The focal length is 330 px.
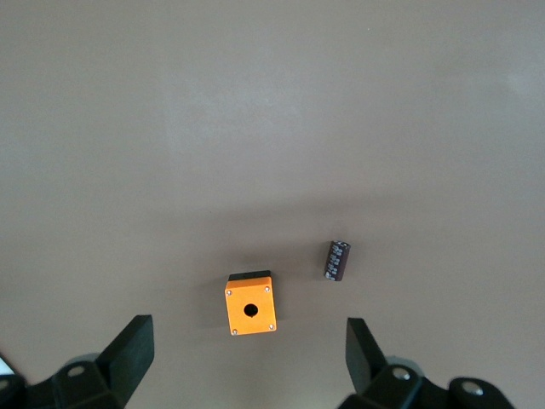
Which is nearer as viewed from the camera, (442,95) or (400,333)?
(442,95)

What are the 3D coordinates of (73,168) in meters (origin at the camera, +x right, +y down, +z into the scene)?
(-0.324, -0.060, 0.526)

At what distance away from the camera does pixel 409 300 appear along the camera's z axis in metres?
0.581

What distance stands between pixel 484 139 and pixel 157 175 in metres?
0.537

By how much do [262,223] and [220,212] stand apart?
71 millimetres

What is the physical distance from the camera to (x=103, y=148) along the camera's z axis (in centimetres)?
52.3

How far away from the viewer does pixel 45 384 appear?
10.6cm

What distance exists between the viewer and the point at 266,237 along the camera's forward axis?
55.4 cm

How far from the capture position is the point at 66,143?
520mm

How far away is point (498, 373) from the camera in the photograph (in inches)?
24.01

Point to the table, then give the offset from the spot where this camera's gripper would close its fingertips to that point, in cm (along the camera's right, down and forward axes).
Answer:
[247,362], offset (-3.8, 22.3, 42.8)

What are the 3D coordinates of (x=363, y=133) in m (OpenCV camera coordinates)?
(0.143, -0.117, 0.530)

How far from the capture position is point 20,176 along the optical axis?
526 mm

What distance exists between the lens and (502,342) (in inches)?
23.60

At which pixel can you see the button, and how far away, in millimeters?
(250, 304), 520 millimeters

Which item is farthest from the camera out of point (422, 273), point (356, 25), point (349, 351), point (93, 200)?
point (422, 273)

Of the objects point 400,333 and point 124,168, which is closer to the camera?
point 124,168

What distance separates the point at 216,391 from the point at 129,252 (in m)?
0.300

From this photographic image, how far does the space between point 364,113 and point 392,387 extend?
48.4 cm
